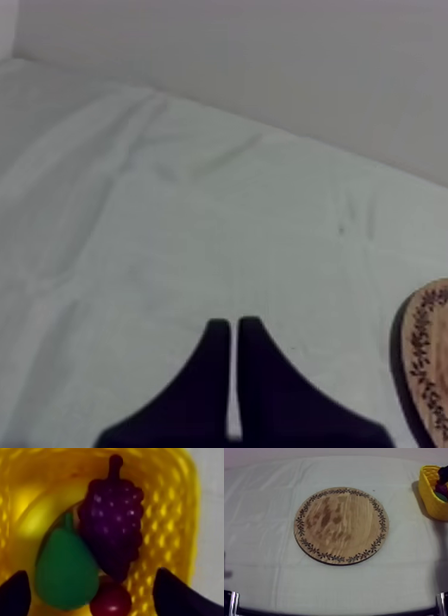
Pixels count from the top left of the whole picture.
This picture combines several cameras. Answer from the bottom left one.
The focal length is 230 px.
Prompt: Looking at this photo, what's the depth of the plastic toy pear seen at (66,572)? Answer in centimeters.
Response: Approx. 19.3 cm

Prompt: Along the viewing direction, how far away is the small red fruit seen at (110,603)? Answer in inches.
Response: Approx. 8.8 in

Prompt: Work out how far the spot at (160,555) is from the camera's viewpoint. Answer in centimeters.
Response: Approx. 22.5 cm

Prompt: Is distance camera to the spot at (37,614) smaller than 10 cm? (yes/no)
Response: No

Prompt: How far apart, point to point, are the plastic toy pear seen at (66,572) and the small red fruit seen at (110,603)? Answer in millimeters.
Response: Approx. 62 mm

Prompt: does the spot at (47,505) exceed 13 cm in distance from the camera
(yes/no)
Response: Yes

